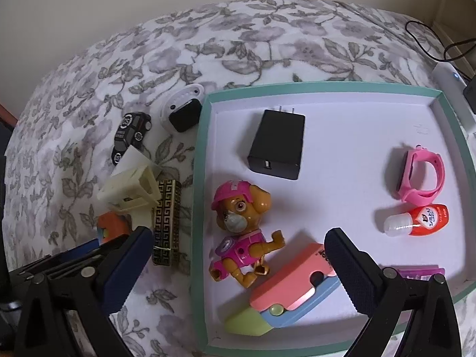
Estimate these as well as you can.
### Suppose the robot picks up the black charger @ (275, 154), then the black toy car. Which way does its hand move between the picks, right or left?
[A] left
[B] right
[A] left

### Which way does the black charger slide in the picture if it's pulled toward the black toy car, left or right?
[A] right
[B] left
[B] left

